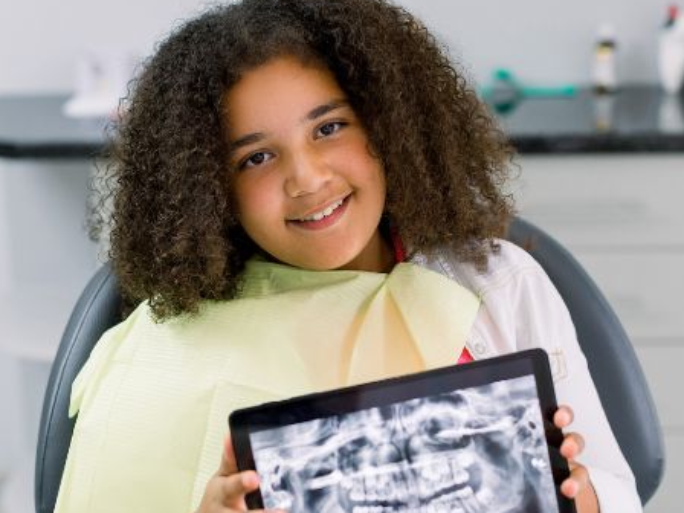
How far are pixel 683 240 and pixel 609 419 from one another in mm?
1123

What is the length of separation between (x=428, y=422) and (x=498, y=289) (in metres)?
0.31

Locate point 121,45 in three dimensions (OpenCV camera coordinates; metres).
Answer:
(-0.48, -0.46, 3.03)

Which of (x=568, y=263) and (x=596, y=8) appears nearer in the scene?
(x=568, y=263)

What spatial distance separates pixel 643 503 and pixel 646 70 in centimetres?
164

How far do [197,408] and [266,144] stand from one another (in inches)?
10.4

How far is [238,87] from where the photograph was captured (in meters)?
1.37

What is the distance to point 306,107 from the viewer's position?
1.37 m

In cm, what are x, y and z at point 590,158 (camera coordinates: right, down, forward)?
(45, -18, 258)

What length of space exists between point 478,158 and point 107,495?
547 mm

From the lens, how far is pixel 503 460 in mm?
1227

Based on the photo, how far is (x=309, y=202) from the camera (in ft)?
4.45

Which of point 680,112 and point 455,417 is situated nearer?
point 455,417

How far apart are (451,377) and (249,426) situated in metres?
0.18

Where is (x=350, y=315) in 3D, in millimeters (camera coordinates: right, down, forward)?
(9, 60, 1439)

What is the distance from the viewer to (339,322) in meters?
1.43

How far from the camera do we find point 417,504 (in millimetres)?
1196

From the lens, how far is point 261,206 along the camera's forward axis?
4.49ft

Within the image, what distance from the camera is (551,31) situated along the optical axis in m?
3.01

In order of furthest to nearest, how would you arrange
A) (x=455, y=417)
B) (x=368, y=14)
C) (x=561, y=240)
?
1. (x=561, y=240)
2. (x=368, y=14)
3. (x=455, y=417)

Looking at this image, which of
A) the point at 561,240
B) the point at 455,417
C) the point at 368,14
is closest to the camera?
the point at 455,417

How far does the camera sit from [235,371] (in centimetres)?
137

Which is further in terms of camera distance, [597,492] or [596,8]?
[596,8]
